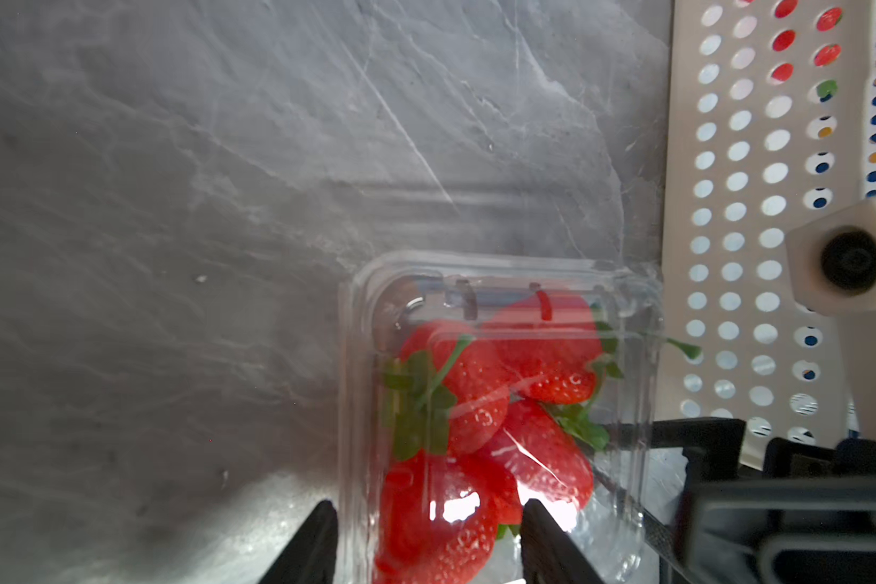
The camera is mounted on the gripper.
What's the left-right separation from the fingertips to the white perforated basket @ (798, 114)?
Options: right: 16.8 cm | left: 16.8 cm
right: 16.8 cm
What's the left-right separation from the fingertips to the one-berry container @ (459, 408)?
right: 0.7 cm
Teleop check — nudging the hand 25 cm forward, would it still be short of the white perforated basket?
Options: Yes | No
No
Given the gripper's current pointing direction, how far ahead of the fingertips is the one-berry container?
1.4 cm
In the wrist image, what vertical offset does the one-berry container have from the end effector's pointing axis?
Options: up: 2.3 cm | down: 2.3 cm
up: 2.3 cm
